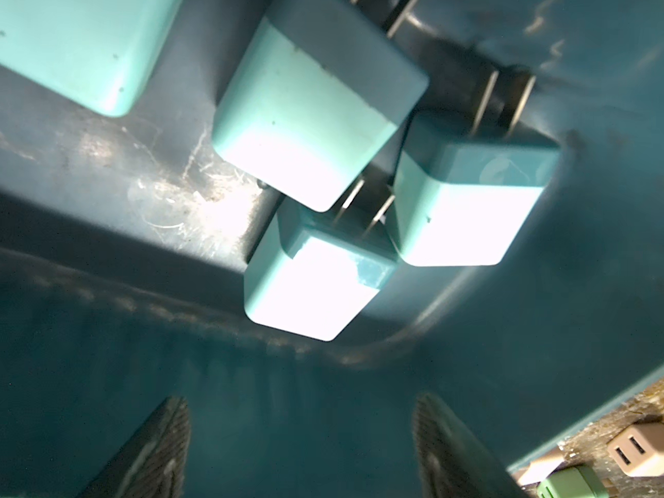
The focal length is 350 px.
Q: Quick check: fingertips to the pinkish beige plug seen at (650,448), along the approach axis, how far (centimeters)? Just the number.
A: 11.6
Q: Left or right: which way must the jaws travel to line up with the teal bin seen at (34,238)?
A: left
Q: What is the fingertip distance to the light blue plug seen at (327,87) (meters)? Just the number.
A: 0.080
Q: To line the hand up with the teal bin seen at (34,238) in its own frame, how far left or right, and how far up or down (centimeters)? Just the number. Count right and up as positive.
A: [-9.2, 2.7]
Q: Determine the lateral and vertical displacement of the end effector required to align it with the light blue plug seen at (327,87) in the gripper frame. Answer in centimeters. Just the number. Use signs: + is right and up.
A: [0.7, 7.6]
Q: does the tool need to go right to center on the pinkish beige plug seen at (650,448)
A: Yes.
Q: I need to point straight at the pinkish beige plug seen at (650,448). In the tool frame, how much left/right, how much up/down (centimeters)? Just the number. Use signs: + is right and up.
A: [29.9, -21.0]
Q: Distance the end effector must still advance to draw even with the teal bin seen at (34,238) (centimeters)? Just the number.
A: 4.2
